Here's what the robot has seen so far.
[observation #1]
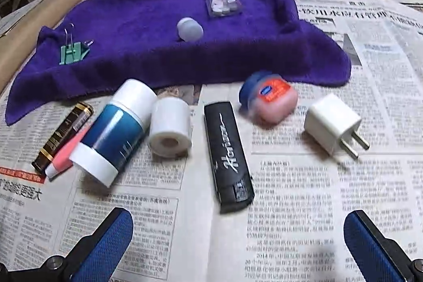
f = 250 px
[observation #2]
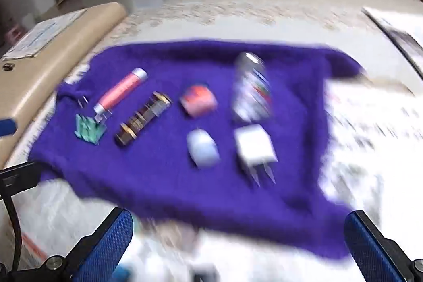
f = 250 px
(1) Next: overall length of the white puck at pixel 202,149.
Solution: around 38 mm
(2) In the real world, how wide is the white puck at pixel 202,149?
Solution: around 26 mm
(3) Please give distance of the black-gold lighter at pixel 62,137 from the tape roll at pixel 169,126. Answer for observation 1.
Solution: around 118 mm
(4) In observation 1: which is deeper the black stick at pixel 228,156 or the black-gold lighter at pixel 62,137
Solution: the black-gold lighter
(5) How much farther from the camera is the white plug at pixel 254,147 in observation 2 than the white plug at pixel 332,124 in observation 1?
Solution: 64 mm
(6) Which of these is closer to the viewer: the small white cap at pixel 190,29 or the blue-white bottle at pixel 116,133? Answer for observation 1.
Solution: the blue-white bottle
